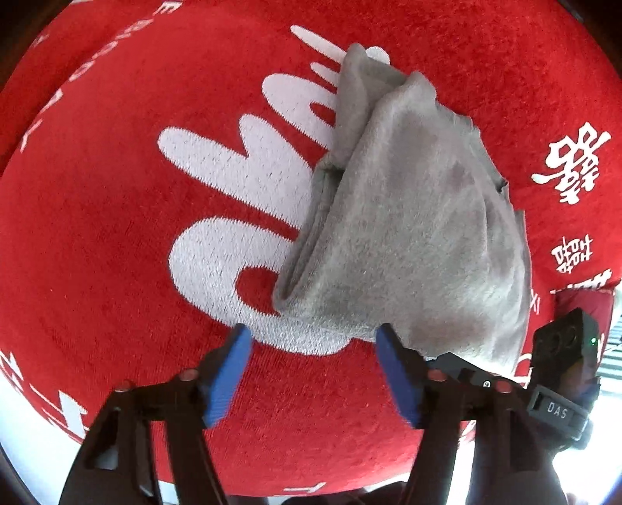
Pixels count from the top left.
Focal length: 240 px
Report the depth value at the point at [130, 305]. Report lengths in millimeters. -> Maybe 104 mm.
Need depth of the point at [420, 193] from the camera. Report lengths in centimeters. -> Estimated at 16.2 cm.
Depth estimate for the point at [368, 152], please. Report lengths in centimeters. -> Estimated at 14.2 cm.
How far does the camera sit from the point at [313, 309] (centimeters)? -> The camera is 13.5 cm from the point at [313, 309].
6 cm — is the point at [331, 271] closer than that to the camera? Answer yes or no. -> No.
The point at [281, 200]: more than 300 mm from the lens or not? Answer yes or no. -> No.
